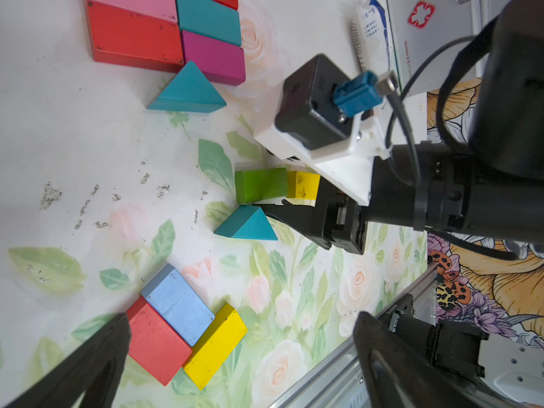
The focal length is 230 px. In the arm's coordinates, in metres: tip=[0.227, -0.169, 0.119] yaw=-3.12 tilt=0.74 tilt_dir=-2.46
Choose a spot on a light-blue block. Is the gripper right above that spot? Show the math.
Light-blue block: pixel (169, 293)
Going straight down, the gripper lands at: (163, 257)
Offset right in the image ≈ 0.001 m
Offset up in the image ≈ -0.023 m
Image right, in the arm's axes = (cos(yaw), sin(yaw)) = (cos(-3.12), sin(-3.12)) = (-1.000, -0.022)
Image up, in the arm's axes = (-sin(yaw), cos(yaw)) = (0.022, -1.000)
Move = offset right * image right + offset up * image up = 0.001 * (-1.000, -0.022) + (-0.023) * (0.022, -1.000) = (-0.002, 0.023) m
New position = tip + move = (0.227, -0.169) + (-0.002, 0.023) = (0.225, -0.146) m
Distance to move = sqrt((-0.002)^2 + 0.023^2) = 0.023 m
Lined up (within 0.02 m)? 0.023 >= 0.02, so no
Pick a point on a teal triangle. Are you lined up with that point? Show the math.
Teal triangle: pixel (189, 94)
Going straight down, the gripper lands at: (163, 257)
Offset right in the image ≈ 0.015 m
Offset up in the image ≈ 0.119 m
Image right, in the arm's axes = (cos(yaw), sin(yaw)) = (cos(-3.12), sin(-3.12)) = (-1.000, -0.022)
Image up, in the arm's axes = (-sin(yaw), cos(yaw)) = (0.022, -1.000)
Move = offset right * image right + offset up * image up = 0.015 * (-1.000, -0.022) + 0.119 * (0.022, -1.000) = (-0.012, -0.119) m
New position = tip + move = (0.227, -0.169) + (-0.012, -0.119) = (0.215, -0.288) m
Distance to move = sqrt((-0.012)^2 + (-0.119)^2) = 0.120 m
Lined up (within 0.02 m)? 0.120 >= 0.02, so no
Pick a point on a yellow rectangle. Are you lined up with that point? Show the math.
Yellow rectangle: pixel (225, 332)
Going straight down, the gripper lands at: (163, 257)
Offset right in the image ≈ 0.051 m
Offset up in the image ≈ -0.071 m
Image right, in the arm's axes = (cos(yaw), sin(yaw)) = (cos(-3.12), sin(-3.12)) = (-1.000, -0.022)
Image up, in the arm's axes = (-sin(yaw), cos(yaw)) = (0.022, -1.000)
Move = offset right * image right + offset up * image up = 0.051 * (-1.000, -0.022) + (-0.071) * (0.022, -1.000) = (-0.053, 0.070) m
New position = tip + move = (0.227, -0.169) + (-0.053, 0.070) = (0.174, -0.099) m
Distance to move = sqrt((-0.053)^2 + 0.070^2) = 0.088 m
Lined up (within 0.02 m)? 0.088 >= 0.02, so no
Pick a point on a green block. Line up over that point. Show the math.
Green block: pixel (259, 184)
Going straight down, the gripper lands at: (163, 257)
Offset right in the image ≈ 0.094 m
Offset up in the image ≈ 0.056 m
Image right, in the arm's axes = (cos(yaw), sin(yaw)) = (cos(-3.12), sin(-3.12)) = (-1.000, -0.022)
Image up, in the arm's axes = (-sin(yaw), cos(yaw)) = (0.022, -1.000)
Move = offset right * image right + offset up * image up = 0.094 * (-1.000, -0.022) + 0.056 * (0.022, -1.000) = (-0.093, -0.058) m
New position = tip + move = (0.227, -0.169) + (-0.093, -0.058) = (0.134, -0.227) m
Distance to move = sqrt((-0.093)^2 + (-0.058)^2) = 0.110 m
Lined up before moving (within 0.02 m)? 0.110 >= 0.02, so no
